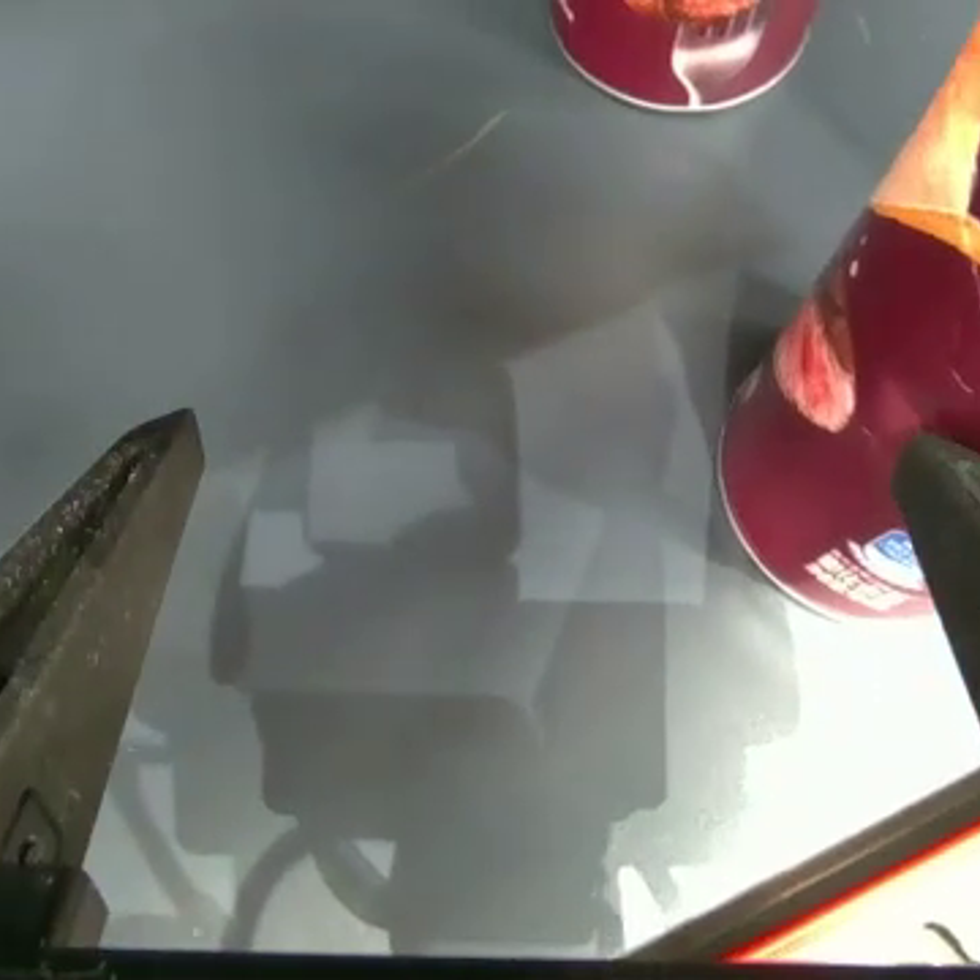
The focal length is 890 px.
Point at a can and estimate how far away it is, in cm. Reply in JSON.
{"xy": [684, 55], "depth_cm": 22.1}
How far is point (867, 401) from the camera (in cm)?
14.2
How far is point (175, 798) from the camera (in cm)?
17.2
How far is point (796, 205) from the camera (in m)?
0.227
